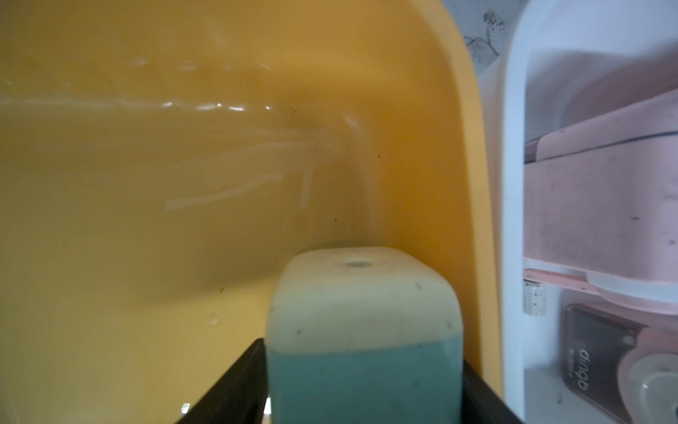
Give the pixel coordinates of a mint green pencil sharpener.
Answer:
[363,330]

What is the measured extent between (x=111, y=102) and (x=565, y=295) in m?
0.281

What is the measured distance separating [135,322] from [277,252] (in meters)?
0.073

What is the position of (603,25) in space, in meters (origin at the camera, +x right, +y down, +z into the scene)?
(0.107, -0.074, 0.098)

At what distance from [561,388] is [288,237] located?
0.683ft

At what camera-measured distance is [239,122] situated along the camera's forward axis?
0.393ft

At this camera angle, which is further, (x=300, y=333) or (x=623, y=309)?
(x=623, y=309)

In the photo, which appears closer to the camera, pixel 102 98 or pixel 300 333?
pixel 300 333

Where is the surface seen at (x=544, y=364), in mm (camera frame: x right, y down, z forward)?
(134, 94, 160)

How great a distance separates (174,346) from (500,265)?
149 millimetres

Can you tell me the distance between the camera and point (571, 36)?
10.1cm

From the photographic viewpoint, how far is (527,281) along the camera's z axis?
0.505ft

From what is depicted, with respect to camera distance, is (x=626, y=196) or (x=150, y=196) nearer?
(x=626, y=196)

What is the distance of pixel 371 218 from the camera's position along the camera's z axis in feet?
0.440

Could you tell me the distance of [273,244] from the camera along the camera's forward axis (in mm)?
125

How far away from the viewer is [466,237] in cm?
7.8

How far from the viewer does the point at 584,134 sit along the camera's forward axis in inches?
4.05

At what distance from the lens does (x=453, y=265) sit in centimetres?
8.5
